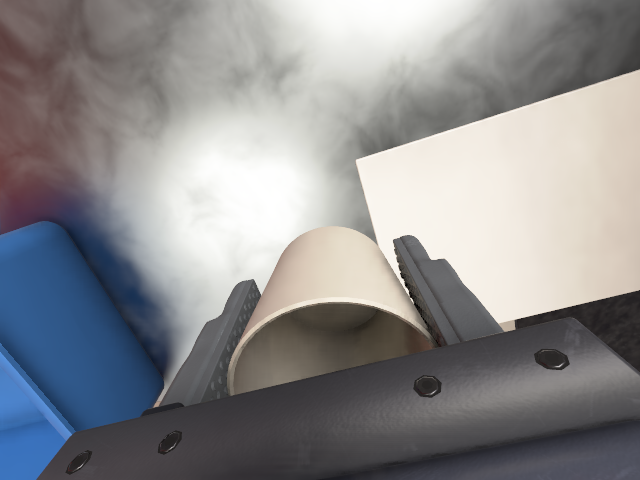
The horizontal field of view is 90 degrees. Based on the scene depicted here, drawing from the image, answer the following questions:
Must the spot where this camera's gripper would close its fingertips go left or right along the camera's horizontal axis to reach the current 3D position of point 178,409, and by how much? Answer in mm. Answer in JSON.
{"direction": "left", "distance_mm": 34}

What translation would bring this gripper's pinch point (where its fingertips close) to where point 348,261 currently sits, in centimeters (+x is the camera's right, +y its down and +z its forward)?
(0.7, -1.0, -4.0)

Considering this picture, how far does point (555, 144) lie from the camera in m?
0.31

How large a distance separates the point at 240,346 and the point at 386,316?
8.5cm

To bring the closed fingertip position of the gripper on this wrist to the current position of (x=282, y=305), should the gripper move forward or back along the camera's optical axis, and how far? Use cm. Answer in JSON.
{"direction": "back", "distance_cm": 6.3}

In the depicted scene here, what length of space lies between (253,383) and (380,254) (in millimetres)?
74

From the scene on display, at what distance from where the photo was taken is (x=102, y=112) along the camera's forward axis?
30.7cm

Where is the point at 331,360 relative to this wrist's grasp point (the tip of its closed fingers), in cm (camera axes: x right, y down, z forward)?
(0.2, 4.1, 0.1)

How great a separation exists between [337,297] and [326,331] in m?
0.09

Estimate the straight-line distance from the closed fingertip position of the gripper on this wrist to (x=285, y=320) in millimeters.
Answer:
32

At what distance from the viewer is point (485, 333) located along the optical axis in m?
0.08

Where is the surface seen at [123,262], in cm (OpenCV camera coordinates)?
(-22.6, 2.6, 36.8)

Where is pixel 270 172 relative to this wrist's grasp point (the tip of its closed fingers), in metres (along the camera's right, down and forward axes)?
(-0.054, -0.087, 0.171)

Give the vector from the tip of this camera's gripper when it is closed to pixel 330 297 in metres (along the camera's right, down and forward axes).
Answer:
(-0.001, -0.002, -0.066)

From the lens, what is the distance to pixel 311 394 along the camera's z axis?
2.45 inches

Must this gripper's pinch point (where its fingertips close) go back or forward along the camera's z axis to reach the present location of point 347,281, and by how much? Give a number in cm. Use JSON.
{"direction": "back", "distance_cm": 5.6}

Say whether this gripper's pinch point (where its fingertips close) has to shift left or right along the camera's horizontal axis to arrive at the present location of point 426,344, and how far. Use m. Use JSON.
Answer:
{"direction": "right", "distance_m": 0.033}

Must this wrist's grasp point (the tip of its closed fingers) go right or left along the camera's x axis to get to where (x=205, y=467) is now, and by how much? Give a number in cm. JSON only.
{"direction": "left", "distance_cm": 2.3}

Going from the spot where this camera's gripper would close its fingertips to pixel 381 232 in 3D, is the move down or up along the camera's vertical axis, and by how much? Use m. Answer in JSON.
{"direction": "up", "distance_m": 0.026}

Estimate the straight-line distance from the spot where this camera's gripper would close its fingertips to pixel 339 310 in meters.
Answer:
0.03
